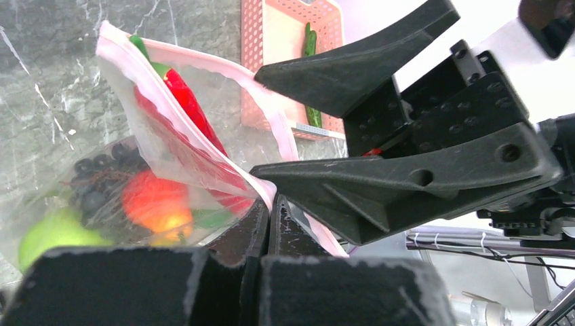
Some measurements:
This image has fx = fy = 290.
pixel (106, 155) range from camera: 364 mm
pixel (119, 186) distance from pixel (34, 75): 156 mm
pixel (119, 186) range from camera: 353 mm
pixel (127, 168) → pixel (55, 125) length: 91 mm
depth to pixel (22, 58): 328 mm
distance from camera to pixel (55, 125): 339 mm
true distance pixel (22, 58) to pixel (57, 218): 186 mm
